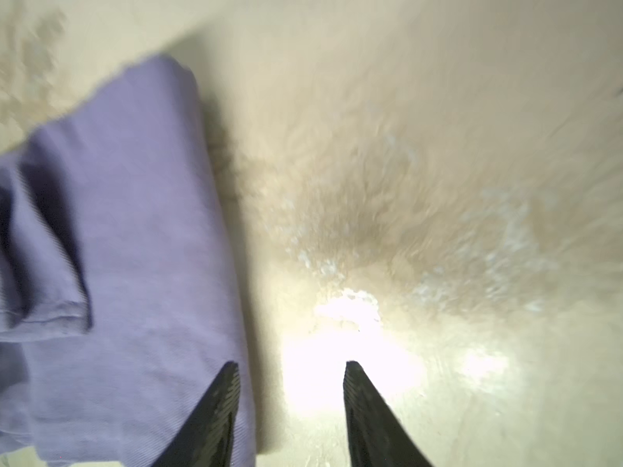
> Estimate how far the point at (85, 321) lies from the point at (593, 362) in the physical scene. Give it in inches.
About 11.0 in apart.
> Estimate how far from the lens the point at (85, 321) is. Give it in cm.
The camera is 17.1 cm from the point at (85, 321).
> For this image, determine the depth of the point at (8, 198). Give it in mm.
Looks like 165 mm.
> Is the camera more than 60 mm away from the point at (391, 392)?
yes
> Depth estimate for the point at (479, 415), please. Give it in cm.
13.4 cm or so.
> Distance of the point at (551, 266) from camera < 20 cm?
yes
